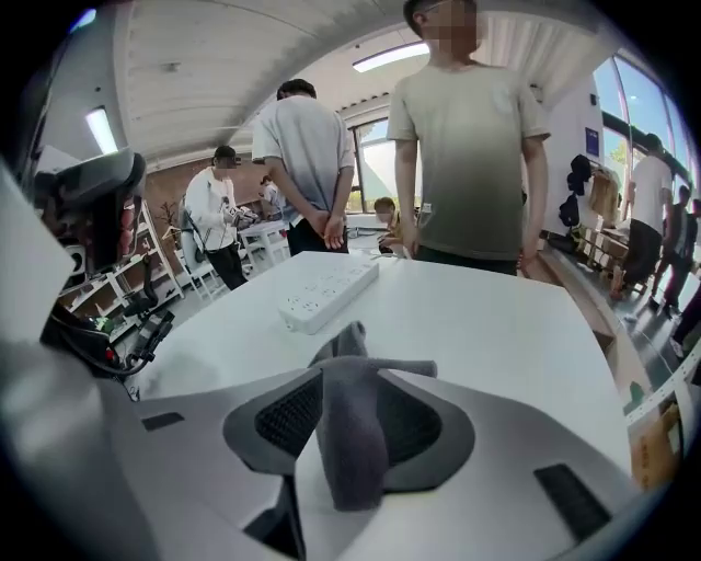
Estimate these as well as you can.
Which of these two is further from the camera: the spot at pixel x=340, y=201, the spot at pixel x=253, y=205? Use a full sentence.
Depth comparison of the spot at pixel x=340, y=201 and the spot at pixel x=253, y=205: the farther is the spot at pixel x=253, y=205.
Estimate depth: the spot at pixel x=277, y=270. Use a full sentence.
Relative to the camera, the spot at pixel x=277, y=270 sits at a depth of 0.50 metres.
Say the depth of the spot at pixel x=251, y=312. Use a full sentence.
The photo places the spot at pixel x=251, y=312 at a depth of 0.33 metres.
